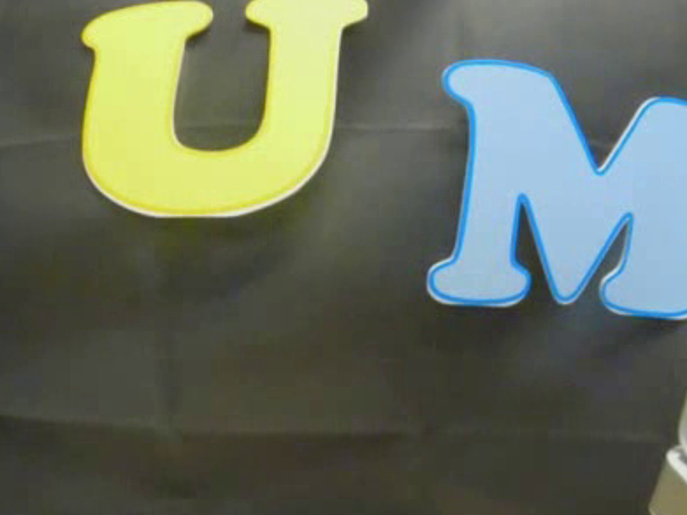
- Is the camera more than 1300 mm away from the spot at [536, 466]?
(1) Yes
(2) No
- 2
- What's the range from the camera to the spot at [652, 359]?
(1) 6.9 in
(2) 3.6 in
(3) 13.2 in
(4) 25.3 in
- 4
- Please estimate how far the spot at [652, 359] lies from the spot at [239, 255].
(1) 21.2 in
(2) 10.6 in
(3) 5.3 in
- 1
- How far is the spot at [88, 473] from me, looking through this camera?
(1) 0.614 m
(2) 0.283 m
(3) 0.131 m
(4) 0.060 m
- 1
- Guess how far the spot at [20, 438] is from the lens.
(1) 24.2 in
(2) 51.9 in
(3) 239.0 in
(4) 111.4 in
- 1
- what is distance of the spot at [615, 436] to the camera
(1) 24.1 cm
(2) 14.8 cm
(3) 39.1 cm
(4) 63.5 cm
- 4
